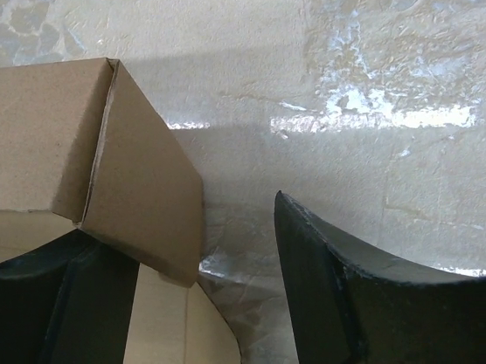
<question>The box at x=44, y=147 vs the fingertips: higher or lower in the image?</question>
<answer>Higher.</answer>
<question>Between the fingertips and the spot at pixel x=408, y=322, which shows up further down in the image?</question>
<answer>The spot at pixel x=408, y=322.</answer>
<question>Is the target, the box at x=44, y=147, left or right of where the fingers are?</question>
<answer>Left.</answer>
